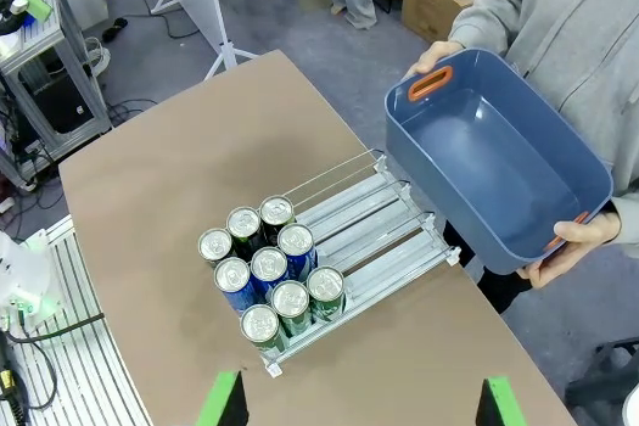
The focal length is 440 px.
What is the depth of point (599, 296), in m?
1.720
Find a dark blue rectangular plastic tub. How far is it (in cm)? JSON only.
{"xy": [503, 166], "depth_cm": 60.4}
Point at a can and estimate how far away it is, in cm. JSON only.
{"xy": [289, 297], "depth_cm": 58.5}
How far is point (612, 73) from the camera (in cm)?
45.5
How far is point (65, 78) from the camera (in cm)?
173.0
